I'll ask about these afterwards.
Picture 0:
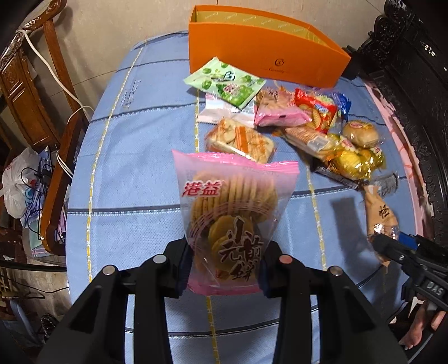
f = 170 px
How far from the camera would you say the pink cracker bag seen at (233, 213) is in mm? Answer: Approximately 85 millimetres.
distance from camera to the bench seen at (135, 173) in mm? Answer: Maybe 211 millimetres.
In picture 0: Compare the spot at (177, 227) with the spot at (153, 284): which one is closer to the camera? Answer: Closer: the spot at (153, 284)
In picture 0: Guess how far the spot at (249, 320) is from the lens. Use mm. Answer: About 160 millimetres.
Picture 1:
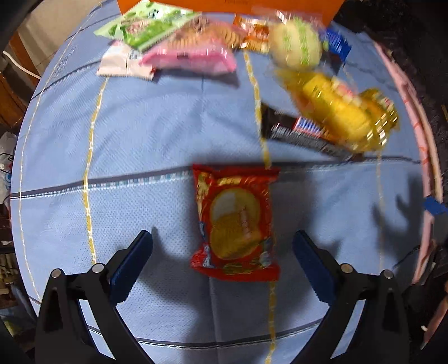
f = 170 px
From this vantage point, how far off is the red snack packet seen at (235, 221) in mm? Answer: I'd say 121 millimetres.
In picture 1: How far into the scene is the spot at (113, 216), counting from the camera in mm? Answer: The depth is 133 millimetres.
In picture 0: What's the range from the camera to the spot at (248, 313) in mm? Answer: That's 164 millimetres.
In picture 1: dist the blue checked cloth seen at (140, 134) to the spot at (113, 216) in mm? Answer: About 80 millimetres, straight-line.
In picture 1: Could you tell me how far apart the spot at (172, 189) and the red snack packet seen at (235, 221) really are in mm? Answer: That's roughly 60 millimetres.
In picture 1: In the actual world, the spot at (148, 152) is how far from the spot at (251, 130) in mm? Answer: It's about 97 millimetres.
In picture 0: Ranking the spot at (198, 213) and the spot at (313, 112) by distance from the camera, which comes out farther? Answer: That's the spot at (313, 112).
